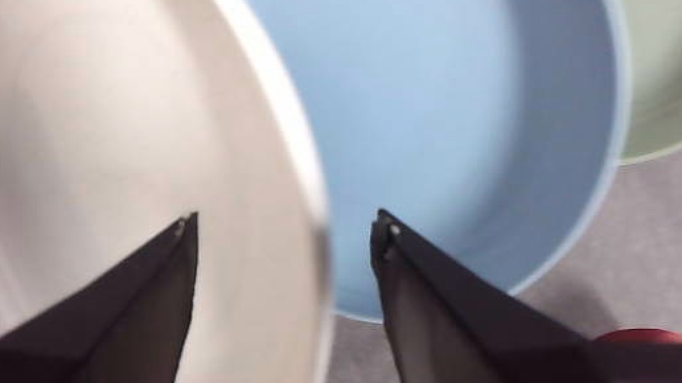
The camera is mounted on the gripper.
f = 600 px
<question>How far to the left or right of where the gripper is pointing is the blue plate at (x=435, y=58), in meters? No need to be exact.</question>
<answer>0.06 right</answer>
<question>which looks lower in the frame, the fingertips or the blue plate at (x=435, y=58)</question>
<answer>the fingertips</answer>
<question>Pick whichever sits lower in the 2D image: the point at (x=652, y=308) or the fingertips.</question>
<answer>the point at (x=652, y=308)</answer>
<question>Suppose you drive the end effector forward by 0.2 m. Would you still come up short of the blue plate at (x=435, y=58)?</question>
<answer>no</answer>
